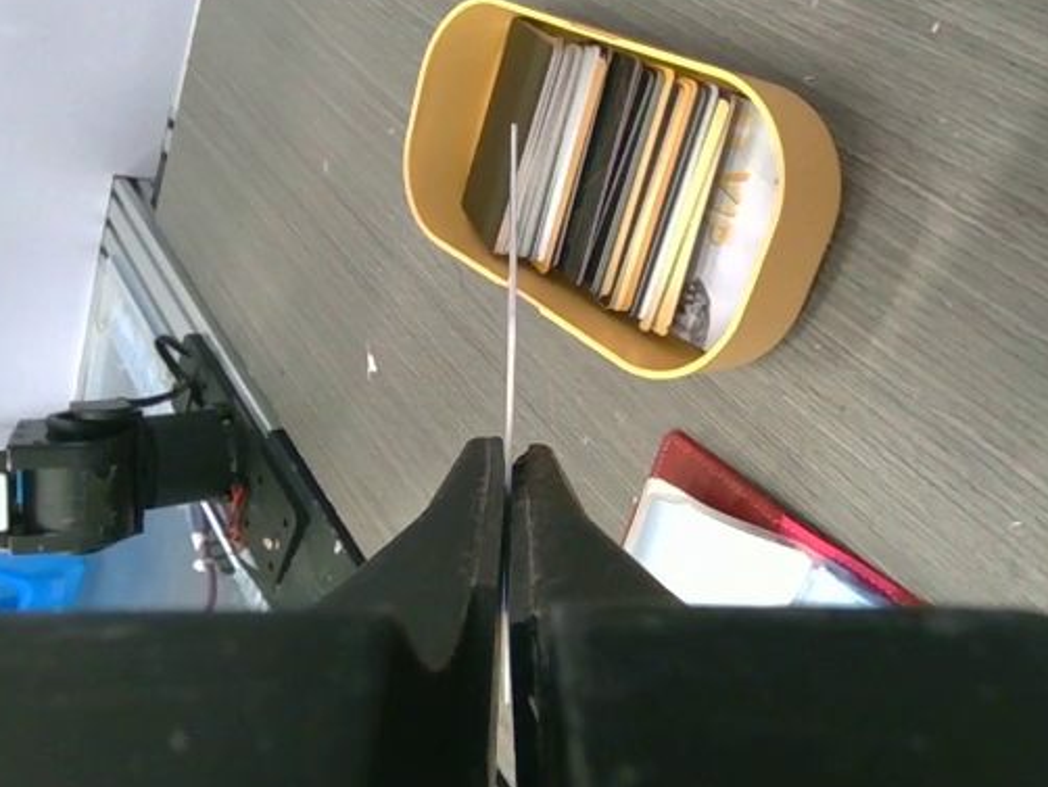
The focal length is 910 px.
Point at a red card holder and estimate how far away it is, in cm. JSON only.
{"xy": [692, 468], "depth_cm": 33.8}
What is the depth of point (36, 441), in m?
0.522
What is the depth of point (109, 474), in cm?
53.7
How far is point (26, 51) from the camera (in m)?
0.690
